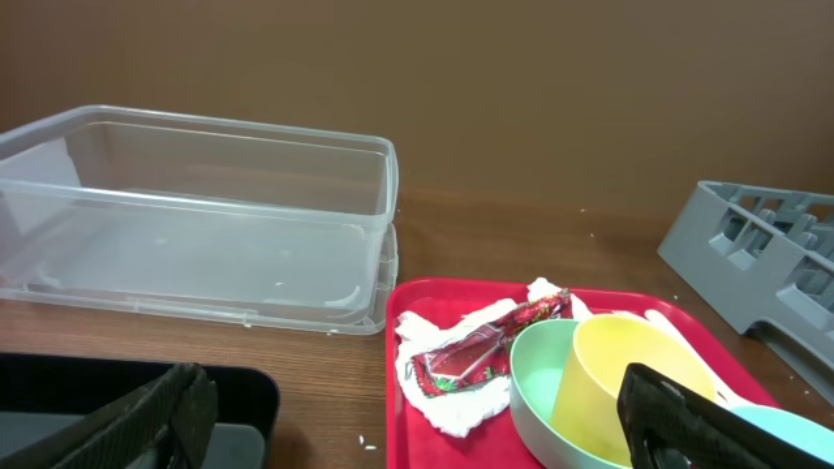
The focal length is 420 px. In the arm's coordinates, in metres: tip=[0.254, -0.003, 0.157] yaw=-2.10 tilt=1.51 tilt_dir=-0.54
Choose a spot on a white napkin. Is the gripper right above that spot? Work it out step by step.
White napkin: at (456, 411)
Going straight down, the gripper lands: below the picture
Error right in the picture ≈ 0.051 m
Error up in the picture ≈ 0.121 m
Picture right, in the arm's axes = (cos(yaw), sin(yaw)) = (cos(-2.10), sin(-2.10)) = (-0.505, -0.863)
Picture up, in the arm's axes = (-sin(yaw), cos(yaw)) = (0.863, -0.505)
Move = error right × picture right + error up × picture up = 0.051 × (-0.505, -0.863) + 0.121 × (0.863, -0.505) = (0.079, -0.105) m
Target = tip + move = (0.254, -0.003) + (0.079, -0.105) = (0.333, -0.108) m
Distance to move = √(0.079² + (-0.105)²) = 0.131 m
Lined up (within 0.02 m)? 0.131 ≥ 0.02, so no
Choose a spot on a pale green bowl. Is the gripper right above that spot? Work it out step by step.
Pale green bowl: at (545, 339)
Going straight down, the gripper lands: below the picture
Error right in the picture ≈ 0.115 m
Error up in the picture ≈ 0.168 m
Picture right, in the arm's axes = (cos(yaw), sin(yaw)) = (cos(-2.10), sin(-2.10)) = (-0.505, -0.863)
Picture up, in the arm's axes = (-sin(yaw), cos(yaw)) = (0.863, -0.505)
Move = error right × picture right + error up × picture up = 0.115 × (-0.505, -0.863) + 0.168 × (0.863, -0.505) = (0.087, -0.184) m
Target = tip + move = (0.254, -0.003) + (0.087, -0.184) = (0.341, -0.187) m
Distance to move = √(0.087² + (-0.184)²) = 0.204 m
Lined up (within 0.02 m)? 0.204 ≥ 0.02, so no
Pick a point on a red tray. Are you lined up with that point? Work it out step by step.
Red tray: at (441, 298)
Going straight down, the gripper lands: below the picture
Error right in the picture ≈ 0.046 m
Error up in the picture ≈ 0.248 m
Picture right, in the arm's axes = (cos(yaw), sin(yaw)) = (cos(-2.10), sin(-2.10)) = (-0.505, -0.863)
Picture up, in the arm's axes = (-sin(yaw), cos(yaw)) = (0.863, -0.505)
Move = error right × picture right + error up × picture up = 0.046 × (-0.505, -0.863) + 0.248 × (0.863, -0.505) = (0.191, -0.165) m
Target = tip + move = (0.254, -0.003) + (0.191, -0.165) = (0.445, -0.168) m
Distance to move = √(0.191² + (-0.165)²) = 0.252 m
Lined up (within 0.02 m)? 0.252 ≥ 0.02, so no
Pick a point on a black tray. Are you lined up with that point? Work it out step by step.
Black tray: at (56, 388)
Going straight down, the gripper lands: below the picture
Error right in the picture ≈ -0.187 m
Error up in the picture ≈ 0.098 m
Picture right, in the arm's axes = (cos(yaw), sin(yaw)) = (cos(-2.10), sin(-2.10)) = (-0.505, -0.863)
Picture up, in the arm's axes = (-sin(yaw), cos(yaw)) = (0.863, -0.505)
Move = error right × picture right + error up × picture up = -0.187 × (-0.505, -0.863) + 0.098 × (0.863, -0.505) = (0.179, 0.112) m
Target = tip + move = (0.254, -0.003) + (0.179, 0.112) = (0.433, 0.109) m
Distance to move = √(0.179² + 0.112²) = 0.211 m
Lined up (within 0.02 m)? 0.211 ≥ 0.02, so no
